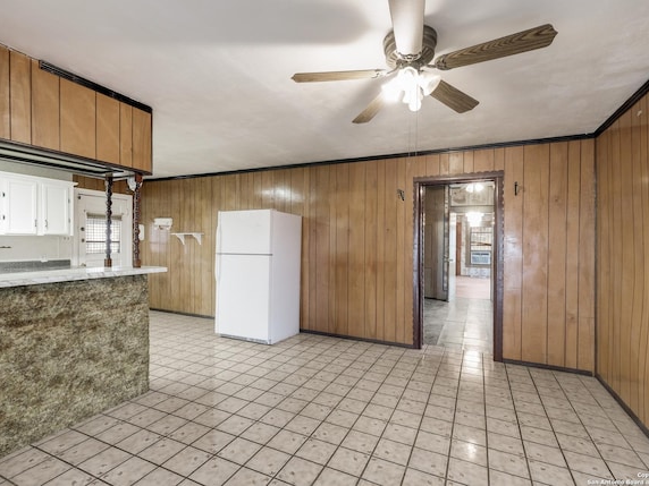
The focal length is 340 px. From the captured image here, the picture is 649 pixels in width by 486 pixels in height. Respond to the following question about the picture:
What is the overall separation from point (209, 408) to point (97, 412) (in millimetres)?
808

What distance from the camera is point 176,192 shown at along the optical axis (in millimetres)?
6033

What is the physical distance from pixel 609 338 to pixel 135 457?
3877mm

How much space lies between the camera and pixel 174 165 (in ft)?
16.9

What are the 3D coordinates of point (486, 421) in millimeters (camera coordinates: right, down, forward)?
(1198, 1328, 2504)

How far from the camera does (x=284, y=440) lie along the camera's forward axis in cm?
224

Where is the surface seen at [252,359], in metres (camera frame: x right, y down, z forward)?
(-0.81, 1.31, 3.76)

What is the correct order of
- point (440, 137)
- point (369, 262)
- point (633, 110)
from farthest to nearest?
point (369, 262) → point (440, 137) → point (633, 110)

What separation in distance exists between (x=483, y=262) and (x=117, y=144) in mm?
14537

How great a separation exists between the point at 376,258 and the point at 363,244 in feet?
0.85

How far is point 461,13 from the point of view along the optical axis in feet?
5.41

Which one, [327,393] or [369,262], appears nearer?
[327,393]

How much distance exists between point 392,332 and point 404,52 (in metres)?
3.48

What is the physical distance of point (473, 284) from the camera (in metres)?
11.5

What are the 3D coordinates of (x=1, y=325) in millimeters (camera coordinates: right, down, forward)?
(-1919, 492, 1991)

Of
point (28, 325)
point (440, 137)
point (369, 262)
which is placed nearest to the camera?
point (28, 325)

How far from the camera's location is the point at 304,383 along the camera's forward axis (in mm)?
3149

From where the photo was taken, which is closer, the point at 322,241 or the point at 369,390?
the point at 369,390

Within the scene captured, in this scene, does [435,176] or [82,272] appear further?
[435,176]

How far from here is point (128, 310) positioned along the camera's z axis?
273 centimetres

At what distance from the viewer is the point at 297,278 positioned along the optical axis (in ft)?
15.9

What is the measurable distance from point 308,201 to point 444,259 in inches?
173

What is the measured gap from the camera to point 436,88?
192cm
